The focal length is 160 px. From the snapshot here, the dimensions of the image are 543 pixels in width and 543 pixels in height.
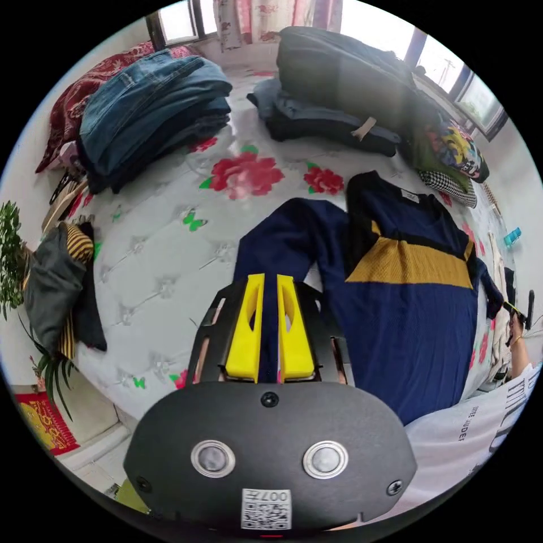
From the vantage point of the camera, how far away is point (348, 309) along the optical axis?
249 mm

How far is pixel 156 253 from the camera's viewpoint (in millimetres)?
281

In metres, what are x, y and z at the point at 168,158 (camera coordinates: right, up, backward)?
(-0.315, 0.354, -0.336)

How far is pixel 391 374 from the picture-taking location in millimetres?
228

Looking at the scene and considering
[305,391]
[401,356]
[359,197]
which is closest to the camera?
[305,391]

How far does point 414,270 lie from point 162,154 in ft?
2.450

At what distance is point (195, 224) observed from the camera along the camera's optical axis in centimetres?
29.2

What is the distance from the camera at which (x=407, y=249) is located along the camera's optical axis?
273 mm

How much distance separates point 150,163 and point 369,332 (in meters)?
0.722

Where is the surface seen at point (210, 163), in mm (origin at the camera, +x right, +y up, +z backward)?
(-160, 286, -326)

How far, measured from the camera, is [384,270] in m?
0.260

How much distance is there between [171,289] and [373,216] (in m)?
0.436

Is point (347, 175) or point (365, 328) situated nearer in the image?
point (365, 328)

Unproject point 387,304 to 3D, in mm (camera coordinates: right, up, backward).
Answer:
(211, -53, -247)

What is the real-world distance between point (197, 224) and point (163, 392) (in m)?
0.362

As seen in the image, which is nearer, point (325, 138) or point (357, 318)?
point (357, 318)

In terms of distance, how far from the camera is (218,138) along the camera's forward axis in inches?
13.67

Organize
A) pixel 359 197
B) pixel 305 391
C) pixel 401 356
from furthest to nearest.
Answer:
pixel 359 197 → pixel 401 356 → pixel 305 391

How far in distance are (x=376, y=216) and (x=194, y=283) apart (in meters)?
0.390

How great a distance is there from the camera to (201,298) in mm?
265

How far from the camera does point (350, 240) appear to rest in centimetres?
27.4

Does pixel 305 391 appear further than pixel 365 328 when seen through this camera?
No

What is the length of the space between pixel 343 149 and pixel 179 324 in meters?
0.591
